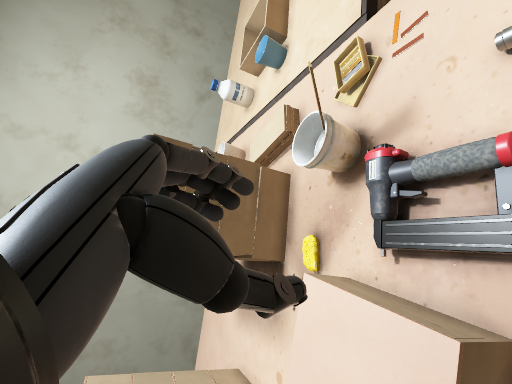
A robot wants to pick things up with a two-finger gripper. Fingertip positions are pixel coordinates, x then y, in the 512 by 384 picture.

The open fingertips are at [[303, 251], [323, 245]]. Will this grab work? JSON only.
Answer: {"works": true}

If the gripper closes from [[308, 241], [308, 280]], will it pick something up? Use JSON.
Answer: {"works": false, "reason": "finger_hits_object"}

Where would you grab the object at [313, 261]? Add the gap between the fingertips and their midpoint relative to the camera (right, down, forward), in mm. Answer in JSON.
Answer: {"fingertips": [[313, 234], [313, 274]], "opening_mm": 90, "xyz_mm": [131, 140, 616]}

